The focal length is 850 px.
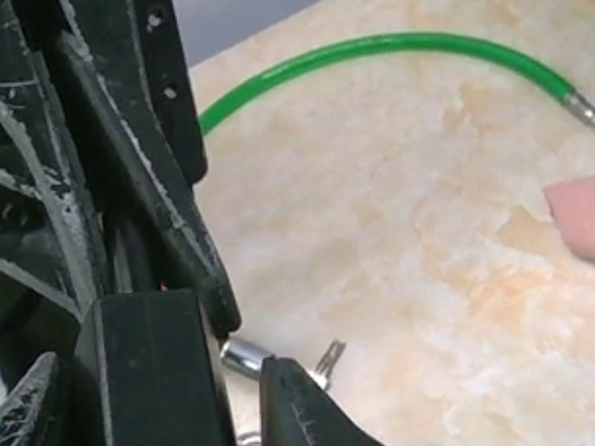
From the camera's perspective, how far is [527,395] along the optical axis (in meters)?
0.427

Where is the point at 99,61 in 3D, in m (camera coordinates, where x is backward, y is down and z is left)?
(-0.159, -0.030, 0.038)

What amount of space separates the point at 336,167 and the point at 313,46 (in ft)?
0.488

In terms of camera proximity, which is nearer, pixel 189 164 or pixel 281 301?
pixel 189 164

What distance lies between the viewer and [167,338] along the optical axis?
0.393 ft

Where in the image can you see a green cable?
(397, 44)

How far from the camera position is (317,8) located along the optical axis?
0.725 m

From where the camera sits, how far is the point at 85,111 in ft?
0.527

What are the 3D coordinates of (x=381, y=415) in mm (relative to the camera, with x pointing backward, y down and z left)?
(-445, 100, -43)

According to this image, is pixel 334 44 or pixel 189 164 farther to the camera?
pixel 334 44

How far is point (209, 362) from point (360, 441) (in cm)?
2.6

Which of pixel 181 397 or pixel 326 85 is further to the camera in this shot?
pixel 326 85

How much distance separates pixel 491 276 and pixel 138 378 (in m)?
0.391

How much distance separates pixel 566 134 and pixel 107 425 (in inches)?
18.62

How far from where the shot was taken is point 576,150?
1.721 ft

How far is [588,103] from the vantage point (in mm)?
535

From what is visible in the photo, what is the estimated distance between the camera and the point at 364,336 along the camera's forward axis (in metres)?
0.484

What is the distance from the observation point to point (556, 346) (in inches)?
17.33
